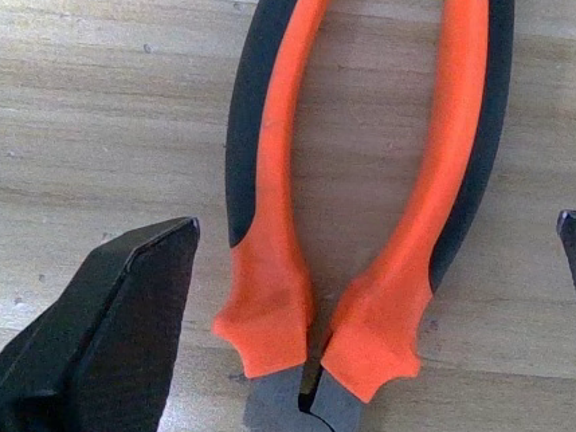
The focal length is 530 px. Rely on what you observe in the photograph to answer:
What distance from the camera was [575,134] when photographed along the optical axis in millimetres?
124

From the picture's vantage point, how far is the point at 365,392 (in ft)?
0.356

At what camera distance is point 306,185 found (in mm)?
124

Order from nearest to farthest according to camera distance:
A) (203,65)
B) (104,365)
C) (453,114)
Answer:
(104,365) < (453,114) < (203,65)

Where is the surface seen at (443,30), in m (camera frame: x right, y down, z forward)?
(0.034, -0.041, 0.112)

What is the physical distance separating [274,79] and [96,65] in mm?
49

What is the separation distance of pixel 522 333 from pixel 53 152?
12.3cm

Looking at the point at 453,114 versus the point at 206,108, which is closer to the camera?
the point at 453,114

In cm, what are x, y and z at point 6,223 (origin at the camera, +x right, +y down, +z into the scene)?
(-6.7, 0.2, 13.2)

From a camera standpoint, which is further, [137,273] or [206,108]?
[206,108]

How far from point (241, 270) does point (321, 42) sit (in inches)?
2.22

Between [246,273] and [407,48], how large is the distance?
2.55 inches

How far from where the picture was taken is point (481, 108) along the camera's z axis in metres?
0.105

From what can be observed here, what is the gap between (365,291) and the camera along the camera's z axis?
10.9cm

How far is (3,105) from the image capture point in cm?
13.0

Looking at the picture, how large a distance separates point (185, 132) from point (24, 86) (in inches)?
1.57

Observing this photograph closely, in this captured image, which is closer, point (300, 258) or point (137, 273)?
point (137, 273)

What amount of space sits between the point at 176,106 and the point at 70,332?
76 mm

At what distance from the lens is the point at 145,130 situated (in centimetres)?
12.9

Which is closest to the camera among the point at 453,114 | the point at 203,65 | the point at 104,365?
the point at 104,365

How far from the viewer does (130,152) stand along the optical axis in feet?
0.425

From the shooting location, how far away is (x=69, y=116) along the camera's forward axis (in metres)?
0.129

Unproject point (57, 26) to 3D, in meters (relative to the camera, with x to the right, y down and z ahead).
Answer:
(-0.055, -0.046, 0.128)
